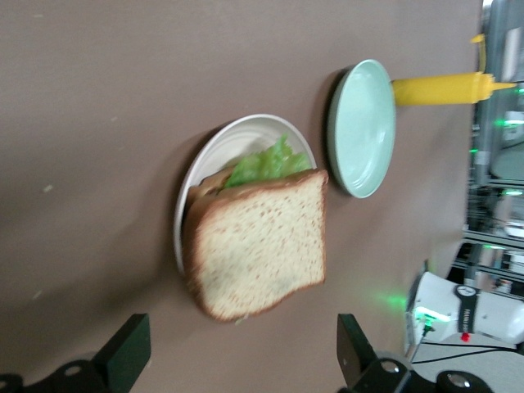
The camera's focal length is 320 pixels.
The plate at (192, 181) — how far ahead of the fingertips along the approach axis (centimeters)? Around 10.7 cm
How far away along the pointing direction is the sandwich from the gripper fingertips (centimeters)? Around 10.8 cm
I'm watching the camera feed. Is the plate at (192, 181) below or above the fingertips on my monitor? Above
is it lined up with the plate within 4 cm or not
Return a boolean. False
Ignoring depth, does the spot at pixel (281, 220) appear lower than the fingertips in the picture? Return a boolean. False
